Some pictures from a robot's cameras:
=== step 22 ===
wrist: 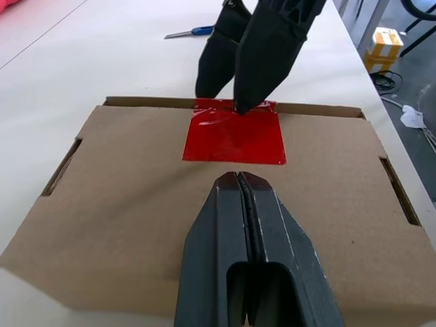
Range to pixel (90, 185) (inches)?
About 4.3in.
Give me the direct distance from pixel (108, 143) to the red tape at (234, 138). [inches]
About 2.3in.
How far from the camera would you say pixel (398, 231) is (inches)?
About 3.7in.
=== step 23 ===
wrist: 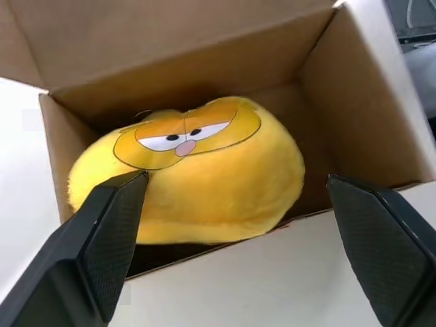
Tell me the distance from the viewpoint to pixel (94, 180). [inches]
About 4.4in.
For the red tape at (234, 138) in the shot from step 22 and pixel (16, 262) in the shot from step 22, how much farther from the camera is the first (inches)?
About 1.6in.
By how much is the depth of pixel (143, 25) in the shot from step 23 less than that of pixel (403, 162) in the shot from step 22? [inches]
3.2in.
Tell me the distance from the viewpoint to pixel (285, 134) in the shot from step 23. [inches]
About 4.8in.
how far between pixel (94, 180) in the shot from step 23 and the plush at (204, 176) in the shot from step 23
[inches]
About 1.9in.
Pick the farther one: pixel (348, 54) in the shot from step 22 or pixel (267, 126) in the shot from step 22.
Pixel (348, 54) in the shot from step 22.
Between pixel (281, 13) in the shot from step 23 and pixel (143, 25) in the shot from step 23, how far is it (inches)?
About 2.7in.
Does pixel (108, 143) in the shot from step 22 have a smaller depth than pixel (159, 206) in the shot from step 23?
No.
